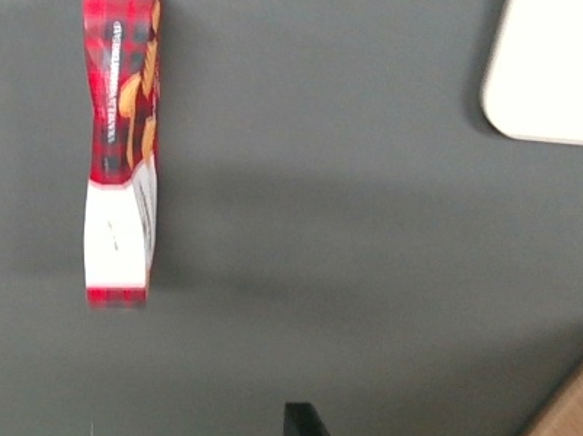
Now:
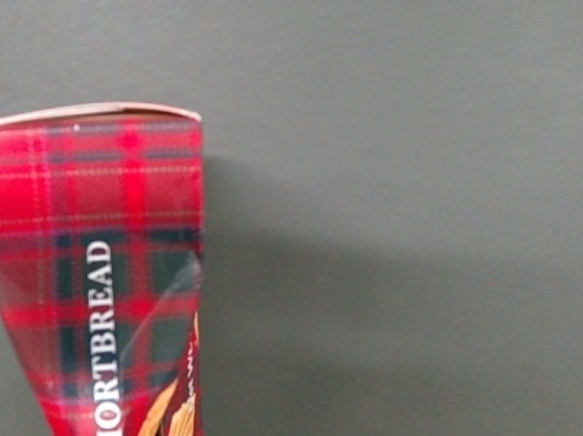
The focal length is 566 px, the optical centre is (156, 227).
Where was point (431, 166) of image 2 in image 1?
[332, 1]
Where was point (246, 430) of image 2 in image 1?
[220, 176]
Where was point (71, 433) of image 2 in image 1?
moved
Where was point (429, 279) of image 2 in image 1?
[331, 75]
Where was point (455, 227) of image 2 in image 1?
[347, 41]
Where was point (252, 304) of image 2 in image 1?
[222, 94]
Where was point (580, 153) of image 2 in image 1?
out of view
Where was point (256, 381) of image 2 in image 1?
[226, 144]
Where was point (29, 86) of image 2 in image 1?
out of view
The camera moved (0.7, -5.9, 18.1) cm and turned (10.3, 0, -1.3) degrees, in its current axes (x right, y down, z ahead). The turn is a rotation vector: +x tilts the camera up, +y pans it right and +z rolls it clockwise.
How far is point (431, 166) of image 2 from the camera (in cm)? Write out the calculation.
Match in image 1: (332, 1)
Lens distortion: small
Corrected for the turn = (332, 1) rotated by (-10.3, 0, 1.3) degrees = (327, 116)
Shift in x = 327 - 431 = -104 px
Pixels from centre = 327 - 156 = 171 px
Depth = (focal length · move right - pixels from centre · move ahead) / shift = (566 · 0.7 - 171 · 18.1) / (-104) = (396.2 - 3095.1) / (-104) = -2698.9 / (-104) = 26.0 cm
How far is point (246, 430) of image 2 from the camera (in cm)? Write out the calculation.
Match in image 1: (220, 176)
Lens distortion: small
Corrected for the turn = (220, 176) rotated by (-10.3, 0, 1.3) degrees = (220, 279)
Shift in y = 279 - 430 = -151 px
Pixels from centre = 279 - 227 = 52 px
Depth = (focal length · move down - pixels from centre · move ahead) / shift = (566 · (-5.9) - 52 · 18.1) / (-151) = (-3339.4 - 941.2) / (-151) = -4280.6 / (-151) = 28.3 cm
